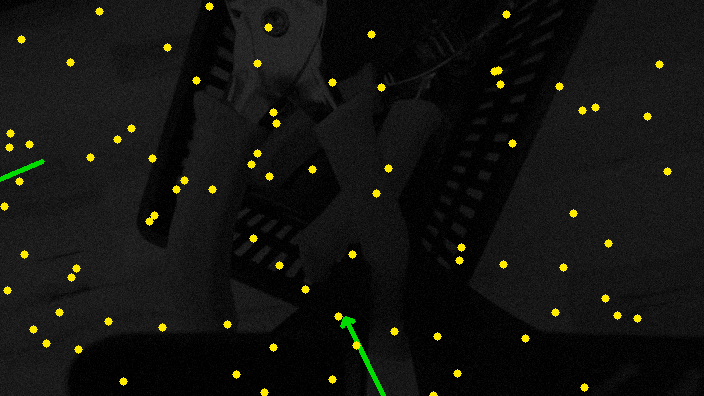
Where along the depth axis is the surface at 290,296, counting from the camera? 124 mm
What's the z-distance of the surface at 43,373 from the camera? 202 mm
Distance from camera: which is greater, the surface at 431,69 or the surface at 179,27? the surface at 179,27
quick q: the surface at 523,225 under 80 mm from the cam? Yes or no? no
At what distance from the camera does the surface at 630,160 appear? 152 mm
